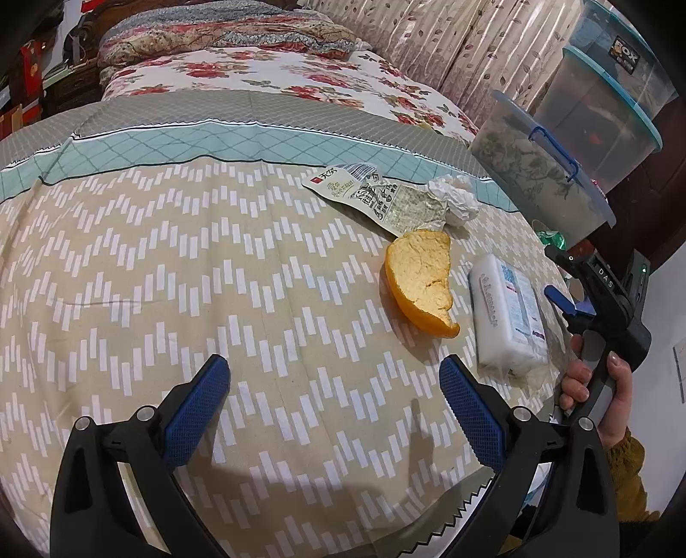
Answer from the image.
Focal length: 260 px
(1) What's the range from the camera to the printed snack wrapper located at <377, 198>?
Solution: 208 mm.
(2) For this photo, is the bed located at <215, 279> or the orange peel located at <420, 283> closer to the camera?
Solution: The bed.
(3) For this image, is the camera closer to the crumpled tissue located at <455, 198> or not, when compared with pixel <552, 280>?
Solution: Yes.
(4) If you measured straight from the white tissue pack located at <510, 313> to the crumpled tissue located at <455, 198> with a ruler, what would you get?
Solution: 122 mm.
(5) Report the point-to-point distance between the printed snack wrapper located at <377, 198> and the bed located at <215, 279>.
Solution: 144 mm.
